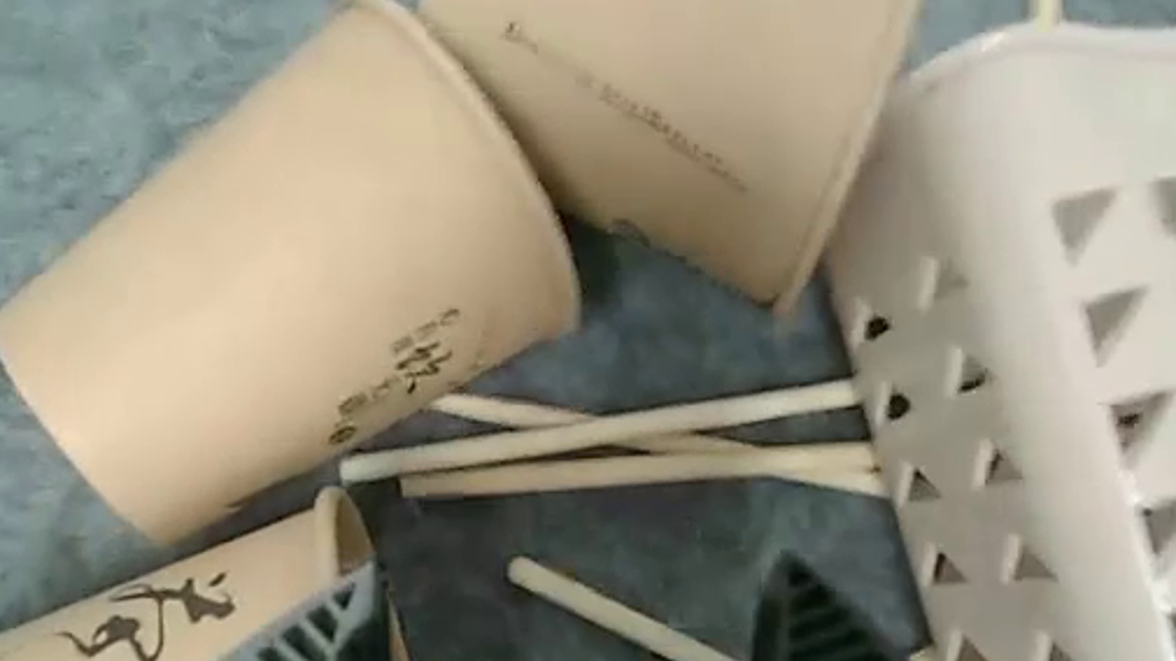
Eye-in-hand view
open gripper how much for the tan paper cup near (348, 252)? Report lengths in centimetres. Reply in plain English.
About 5.7 cm.

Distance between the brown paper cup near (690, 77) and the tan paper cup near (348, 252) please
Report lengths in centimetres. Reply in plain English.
About 6.8 cm, straight-line.

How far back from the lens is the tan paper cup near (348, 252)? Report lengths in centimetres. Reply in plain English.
16.6 cm, roughly.

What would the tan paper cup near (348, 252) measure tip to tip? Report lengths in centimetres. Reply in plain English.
Approximately 8.5 cm.

